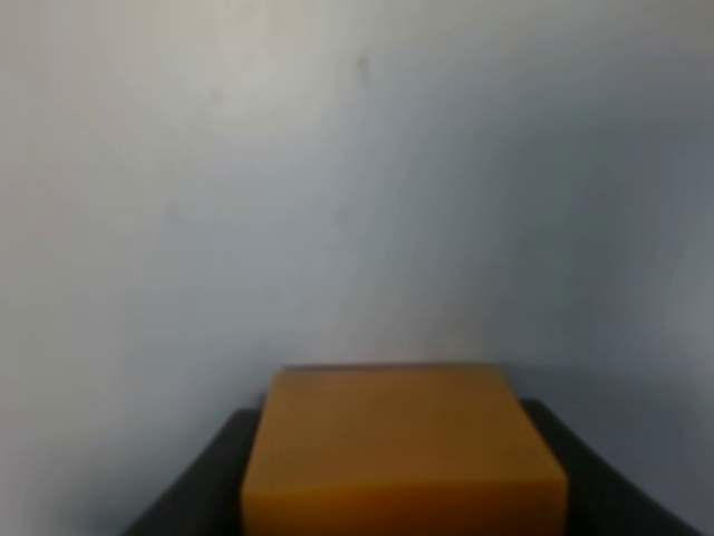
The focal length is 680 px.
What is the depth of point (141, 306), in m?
0.12
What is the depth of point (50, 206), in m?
0.12
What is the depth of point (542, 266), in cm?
12.4
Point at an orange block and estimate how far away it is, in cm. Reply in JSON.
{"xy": [409, 451], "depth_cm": 10.3}
